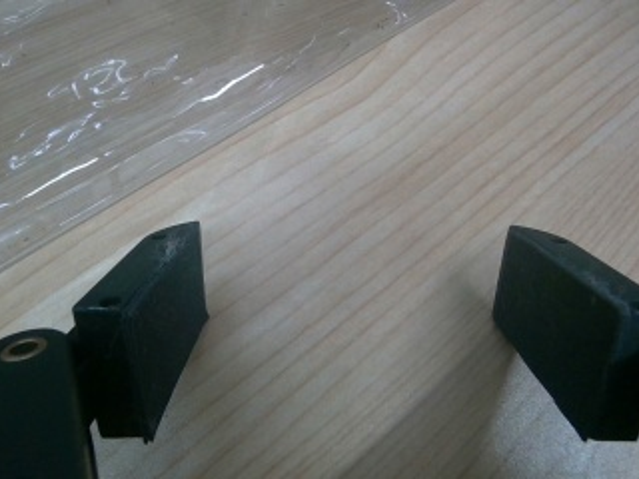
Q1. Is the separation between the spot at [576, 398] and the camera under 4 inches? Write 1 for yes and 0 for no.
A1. 1

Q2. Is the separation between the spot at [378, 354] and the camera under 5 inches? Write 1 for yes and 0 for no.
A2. 1

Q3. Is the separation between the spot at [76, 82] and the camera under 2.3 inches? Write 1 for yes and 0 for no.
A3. 0

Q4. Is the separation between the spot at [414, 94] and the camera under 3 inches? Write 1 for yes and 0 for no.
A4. 0

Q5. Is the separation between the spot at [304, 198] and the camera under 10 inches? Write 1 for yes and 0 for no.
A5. 1

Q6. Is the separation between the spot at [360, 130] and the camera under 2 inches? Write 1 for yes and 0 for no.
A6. 0

